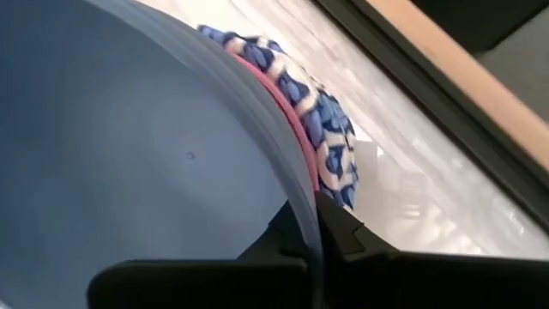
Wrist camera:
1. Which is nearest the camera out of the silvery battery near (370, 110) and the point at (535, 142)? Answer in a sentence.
I can't tell, because I don't see any silvery battery.
